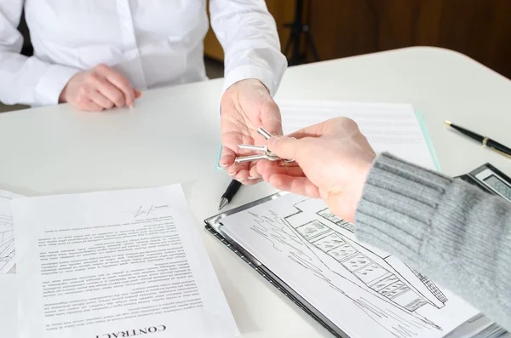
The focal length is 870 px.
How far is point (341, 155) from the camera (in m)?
0.946
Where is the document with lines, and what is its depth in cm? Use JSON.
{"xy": [370, 122], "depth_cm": 124.6}
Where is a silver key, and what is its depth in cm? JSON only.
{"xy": [259, 149], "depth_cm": 105.8}
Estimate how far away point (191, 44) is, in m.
1.443
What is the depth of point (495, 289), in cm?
86.2
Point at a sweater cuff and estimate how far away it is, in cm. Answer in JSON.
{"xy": [399, 206], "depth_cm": 89.0}
